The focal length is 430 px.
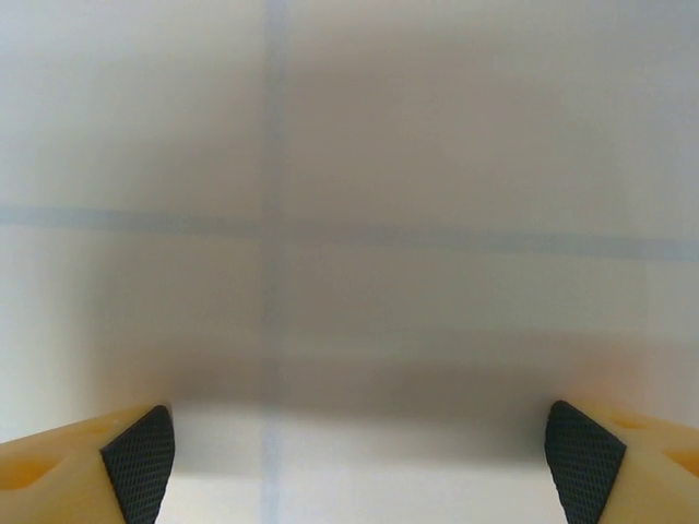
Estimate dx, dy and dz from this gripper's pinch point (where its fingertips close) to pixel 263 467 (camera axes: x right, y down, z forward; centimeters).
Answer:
(-2.1, 1.0, 0.2)

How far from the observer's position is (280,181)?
0.082m

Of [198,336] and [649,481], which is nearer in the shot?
[649,481]

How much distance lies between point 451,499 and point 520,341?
1.57 inches

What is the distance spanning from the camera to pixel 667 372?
8.9cm

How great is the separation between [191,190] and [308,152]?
0.024 m

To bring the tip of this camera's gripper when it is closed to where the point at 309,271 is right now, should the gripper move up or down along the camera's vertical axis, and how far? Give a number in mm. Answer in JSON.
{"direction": "up", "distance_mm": 33}

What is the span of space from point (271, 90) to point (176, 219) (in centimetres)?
3.1

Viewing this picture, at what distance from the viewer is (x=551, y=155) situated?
0.080 m

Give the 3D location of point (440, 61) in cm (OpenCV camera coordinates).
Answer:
(1.6, -3.7, 7.7)

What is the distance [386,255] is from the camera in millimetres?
85

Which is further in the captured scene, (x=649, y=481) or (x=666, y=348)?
(x=666, y=348)

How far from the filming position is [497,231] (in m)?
0.083

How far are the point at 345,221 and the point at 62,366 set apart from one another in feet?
0.224

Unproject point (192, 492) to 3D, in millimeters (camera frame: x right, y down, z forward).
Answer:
(-36, 51, 97)

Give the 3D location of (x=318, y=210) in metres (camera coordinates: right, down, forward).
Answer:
(-0.006, -0.011, 0.083)

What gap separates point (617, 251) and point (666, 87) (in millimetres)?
30

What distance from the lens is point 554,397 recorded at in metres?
0.090

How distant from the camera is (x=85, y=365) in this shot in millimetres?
91

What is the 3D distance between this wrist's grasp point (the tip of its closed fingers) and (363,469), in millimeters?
11

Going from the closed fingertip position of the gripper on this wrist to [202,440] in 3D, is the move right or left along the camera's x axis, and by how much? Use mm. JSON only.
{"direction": "left", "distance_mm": 34}

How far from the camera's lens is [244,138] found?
0.264 feet

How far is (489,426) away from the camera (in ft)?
0.302

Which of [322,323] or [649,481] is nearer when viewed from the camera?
[649,481]

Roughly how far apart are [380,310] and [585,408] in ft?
0.144
